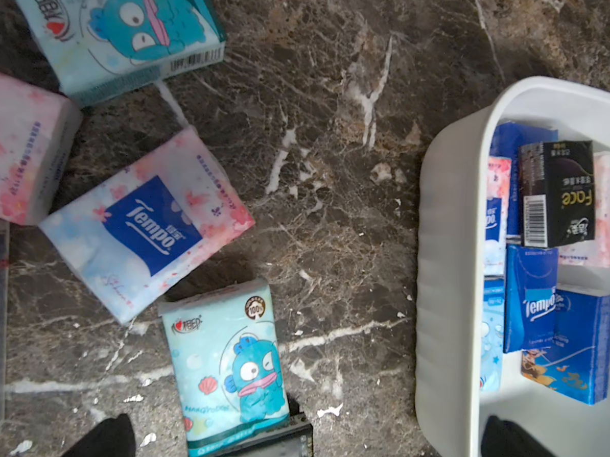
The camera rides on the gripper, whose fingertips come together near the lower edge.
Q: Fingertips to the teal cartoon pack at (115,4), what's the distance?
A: 17.1 centimetres
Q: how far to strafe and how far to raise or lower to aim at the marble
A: right 4.3 centimetres; up 9.6 centimetres
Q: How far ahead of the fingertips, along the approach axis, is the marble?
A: 19.4 centimetres
